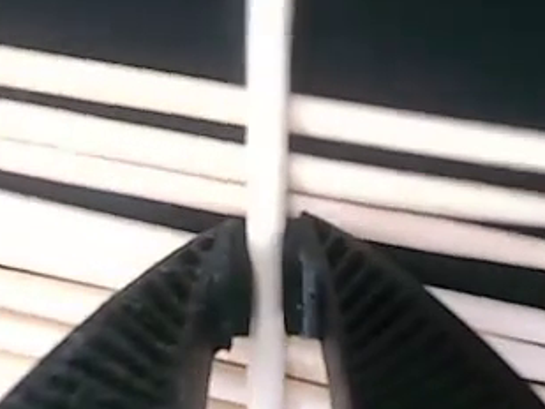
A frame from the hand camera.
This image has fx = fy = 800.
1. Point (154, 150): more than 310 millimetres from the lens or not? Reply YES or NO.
NO
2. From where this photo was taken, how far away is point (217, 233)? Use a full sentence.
Point (217, 233) appears at a camera distance of 12.5 centimetres.
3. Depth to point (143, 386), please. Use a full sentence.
The distance from the camera to point (143, 386) is 9.9 centimetres.
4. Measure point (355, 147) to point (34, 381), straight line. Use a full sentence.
Measured point to point, point (355, 147) and point (34, 381) are 5.5 centimetres apart.
